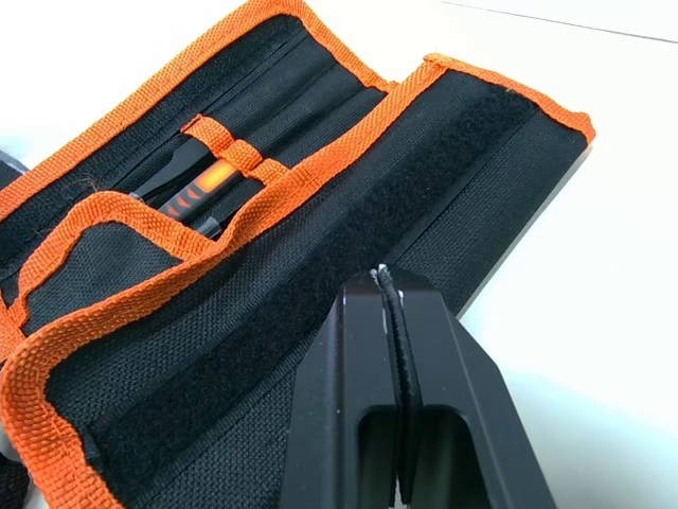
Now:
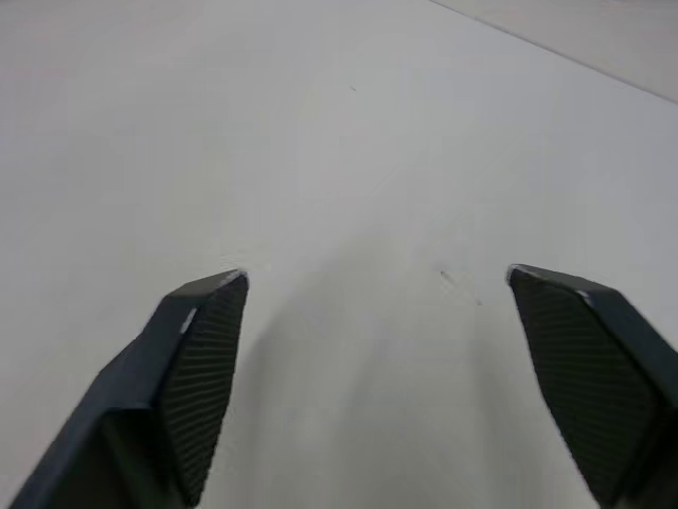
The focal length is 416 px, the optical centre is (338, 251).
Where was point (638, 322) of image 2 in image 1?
on the gripper
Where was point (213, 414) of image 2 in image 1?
on the gripper
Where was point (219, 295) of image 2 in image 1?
on the gripper
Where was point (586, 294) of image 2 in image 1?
on the gripper
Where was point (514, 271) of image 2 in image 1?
on the gripper
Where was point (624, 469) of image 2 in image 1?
on the gripper
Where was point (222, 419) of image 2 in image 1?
on the gripper
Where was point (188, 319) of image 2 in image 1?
on the gripper
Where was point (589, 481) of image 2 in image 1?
on the gripper
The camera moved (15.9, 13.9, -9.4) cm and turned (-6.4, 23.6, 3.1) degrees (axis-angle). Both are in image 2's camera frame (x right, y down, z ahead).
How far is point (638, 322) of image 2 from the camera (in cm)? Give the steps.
In image 1: it moves with the camera, so can't triangulate
Depth ≈ 6.4 cm
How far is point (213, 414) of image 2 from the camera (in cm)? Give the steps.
In image 1: it moves with the camera, so can't triangulate
Depth ≈ 7.7 cm
